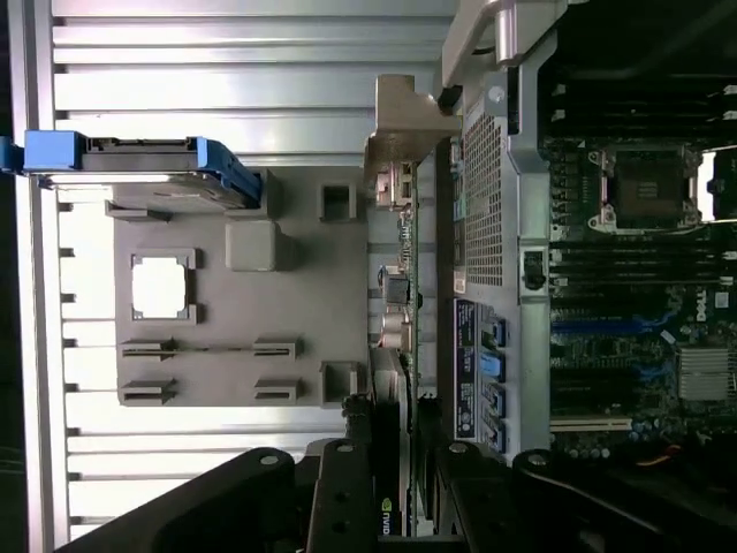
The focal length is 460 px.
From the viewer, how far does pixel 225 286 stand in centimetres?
38.7

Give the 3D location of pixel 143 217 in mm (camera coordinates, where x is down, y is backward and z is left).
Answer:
(-51, -356, 177)

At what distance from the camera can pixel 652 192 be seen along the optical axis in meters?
0.38

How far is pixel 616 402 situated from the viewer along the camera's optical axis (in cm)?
38.3

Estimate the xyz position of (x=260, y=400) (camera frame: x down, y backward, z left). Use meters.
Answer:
(0.098, -0.376, 0.089)

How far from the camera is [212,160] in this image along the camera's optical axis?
23.4 centimetres

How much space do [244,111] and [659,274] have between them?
1.251 ft

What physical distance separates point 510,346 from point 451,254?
0.483ft

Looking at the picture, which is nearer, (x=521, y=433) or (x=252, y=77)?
(x=521, y=433)

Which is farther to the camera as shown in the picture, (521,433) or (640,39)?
(640,39)

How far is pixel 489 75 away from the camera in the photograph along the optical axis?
242 mm

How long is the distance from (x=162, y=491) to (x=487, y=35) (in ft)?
1.44

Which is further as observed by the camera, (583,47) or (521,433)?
(583,47)

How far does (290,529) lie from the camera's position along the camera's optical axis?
10.0 centimetres

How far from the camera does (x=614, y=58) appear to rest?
1.135ft

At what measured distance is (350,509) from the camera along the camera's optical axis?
80 millimetres

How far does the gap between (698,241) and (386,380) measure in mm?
367

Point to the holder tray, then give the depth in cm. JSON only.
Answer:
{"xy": [230, 323], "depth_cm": 38.8}

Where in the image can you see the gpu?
(400, 298)
